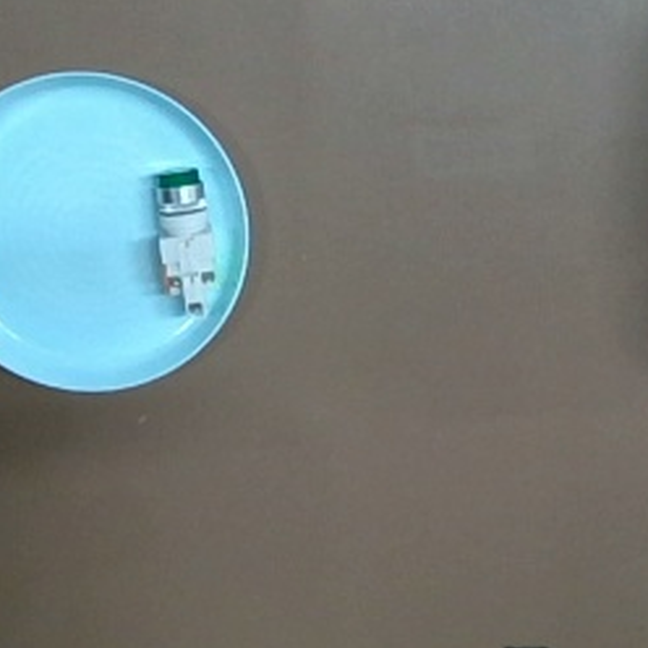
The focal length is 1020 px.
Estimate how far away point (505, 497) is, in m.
0.64
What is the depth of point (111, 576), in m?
0.65
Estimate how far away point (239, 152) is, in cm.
58.2
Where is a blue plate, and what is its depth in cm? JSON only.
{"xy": [40, 231], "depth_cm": 58.5}
